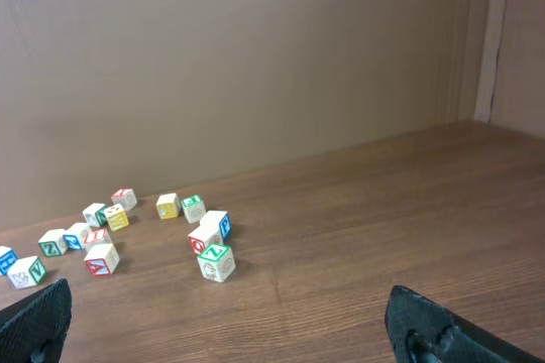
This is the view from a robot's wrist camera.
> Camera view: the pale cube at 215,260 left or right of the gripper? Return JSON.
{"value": "left"}
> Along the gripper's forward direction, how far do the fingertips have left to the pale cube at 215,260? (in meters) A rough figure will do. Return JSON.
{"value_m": 0.23}
